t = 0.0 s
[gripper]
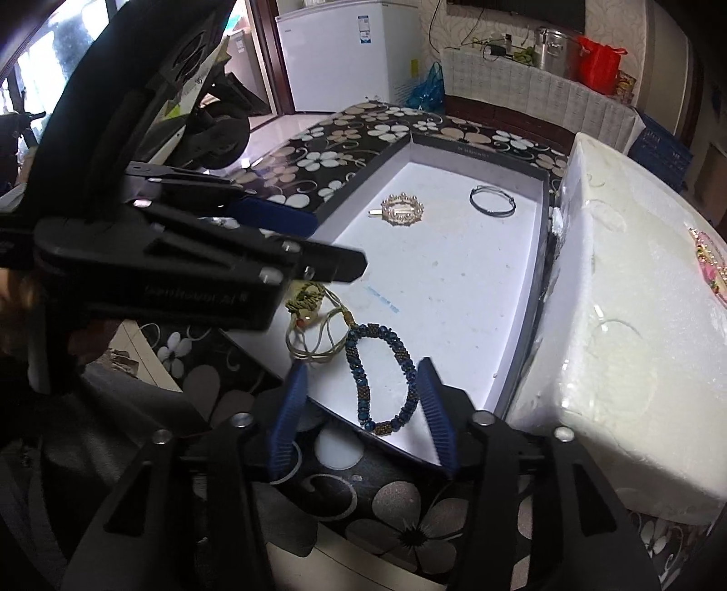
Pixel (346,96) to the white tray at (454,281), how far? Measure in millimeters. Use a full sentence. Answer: The segment joining pixel (346,96) and the white tray at (454,281) has a length of 1801 mm.
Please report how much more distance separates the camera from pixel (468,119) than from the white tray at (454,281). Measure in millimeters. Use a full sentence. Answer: The depth gap between the white tray at (454,281) and the farther pixel (468,119) is 1157 mm.
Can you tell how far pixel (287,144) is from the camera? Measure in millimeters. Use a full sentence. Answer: Pixel (287,144) appears at a camera distance of 391 mm.
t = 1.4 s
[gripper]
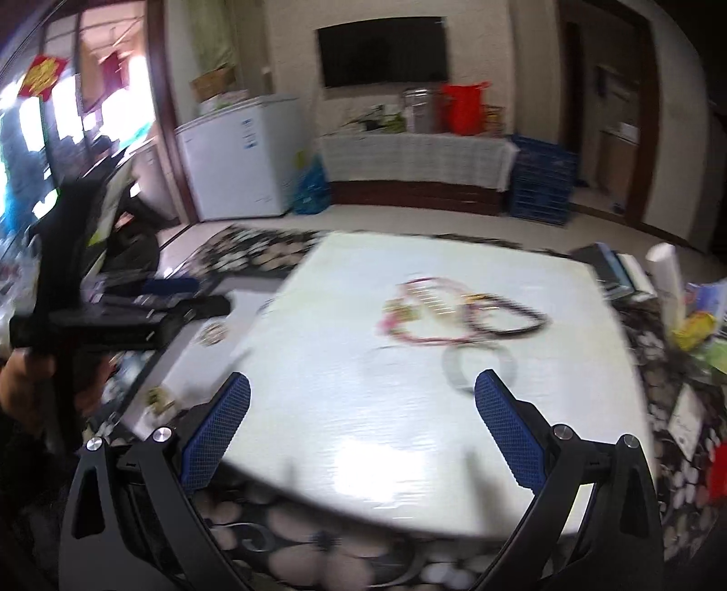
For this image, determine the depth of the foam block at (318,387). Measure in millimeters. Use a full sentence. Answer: Along the camera's viewing axis, the foam block at (318,387) is 182 mm out.
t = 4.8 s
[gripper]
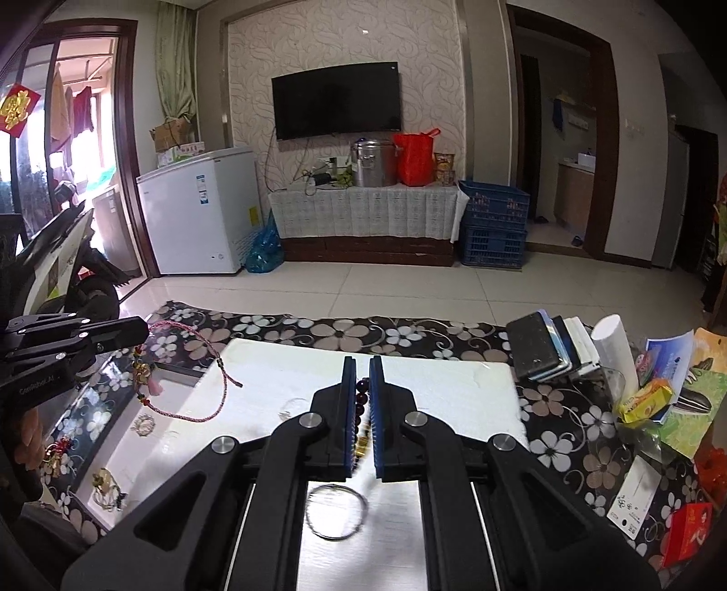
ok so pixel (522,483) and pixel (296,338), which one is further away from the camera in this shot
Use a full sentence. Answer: Between pixel (522,483) and pixel (296,338), the more distant from the lens is pixel (296,338).
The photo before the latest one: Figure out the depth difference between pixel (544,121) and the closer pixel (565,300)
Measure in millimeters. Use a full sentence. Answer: The depth of pixel (544,121) exceeds that of pixel (565,300) by 1084 mm.
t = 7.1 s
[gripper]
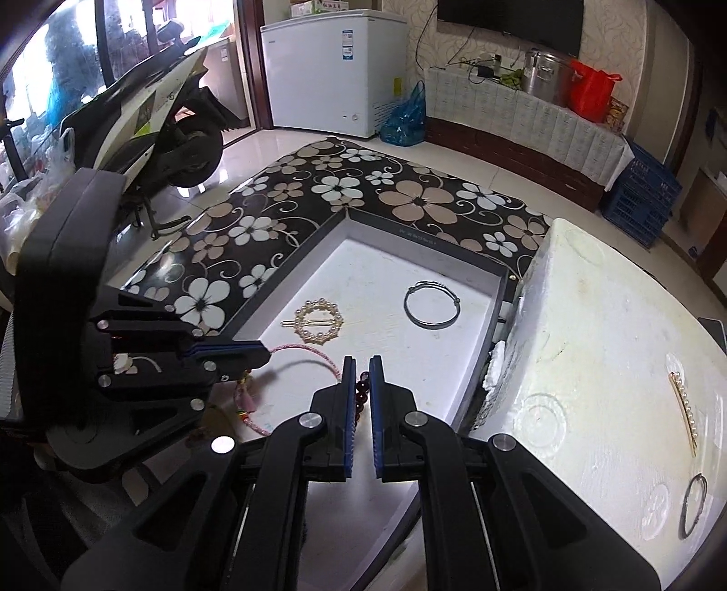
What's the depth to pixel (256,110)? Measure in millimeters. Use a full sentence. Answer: The distance from the camera to pixel (256,110) is 1640 mm.
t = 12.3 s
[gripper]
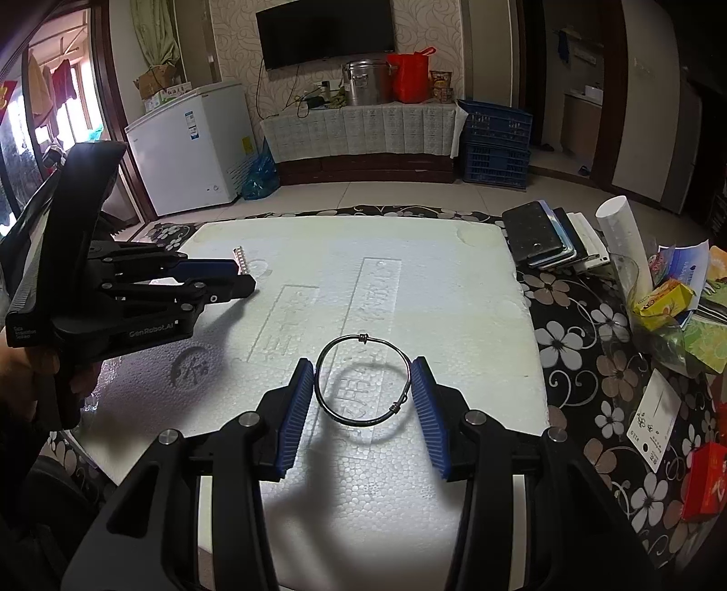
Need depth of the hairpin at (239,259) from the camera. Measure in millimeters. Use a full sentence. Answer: The hairpin at (239,259) lies at roughly 229 mm from the camera.
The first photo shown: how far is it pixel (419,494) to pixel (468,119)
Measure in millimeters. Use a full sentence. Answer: Taking depth into account, pixel (419,494) and pixel (468,119) are 1836 mm apart.
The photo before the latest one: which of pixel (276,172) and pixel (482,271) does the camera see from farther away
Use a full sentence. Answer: Between pixel (276,172) and pixel (482,271), the more distant from the lens is pixel (276,172).
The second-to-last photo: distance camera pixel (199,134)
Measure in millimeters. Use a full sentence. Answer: The camera is separated from pixel (199,134) by 1019 mm.
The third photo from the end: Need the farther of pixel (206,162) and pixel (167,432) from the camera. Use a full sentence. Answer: Of the two, pixel (206,162) and pixel (167,432), the farther is pixel (206,162).
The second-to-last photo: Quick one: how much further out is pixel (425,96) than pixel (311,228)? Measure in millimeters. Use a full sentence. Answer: The range offset of pixel (425,96) beyond pixel (311,228) is 967 mm.
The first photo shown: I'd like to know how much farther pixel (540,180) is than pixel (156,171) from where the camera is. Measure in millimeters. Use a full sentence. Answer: Measured from the camera, pixel (540,180) sits behind pixel (156,171) by 126 mm.
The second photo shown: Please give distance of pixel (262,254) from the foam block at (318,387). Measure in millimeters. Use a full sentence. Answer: The distance separating pixel (262,254) and the foam block at (318,387) is roughly 417 mm.
